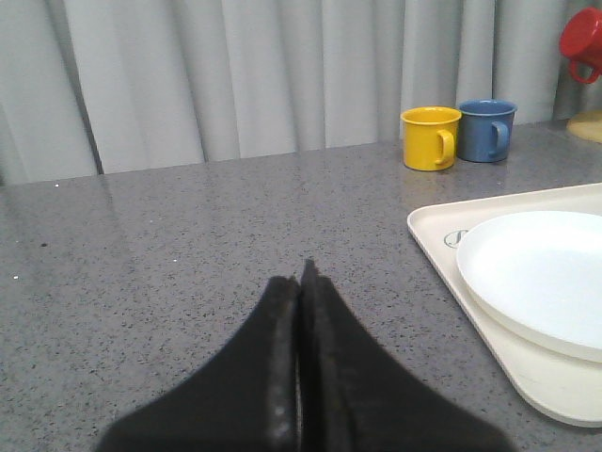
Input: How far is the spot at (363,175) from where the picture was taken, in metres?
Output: Somewhere near 0.628 m.
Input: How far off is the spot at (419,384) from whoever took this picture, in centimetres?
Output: 7.2 cm.
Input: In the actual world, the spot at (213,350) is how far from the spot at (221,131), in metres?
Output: About 0.435 m apart.
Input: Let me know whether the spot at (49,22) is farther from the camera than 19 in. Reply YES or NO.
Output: YES.
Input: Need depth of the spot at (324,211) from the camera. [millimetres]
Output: 541 mm, roughly.
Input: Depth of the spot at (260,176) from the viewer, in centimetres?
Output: Looks like 65.4 cm.
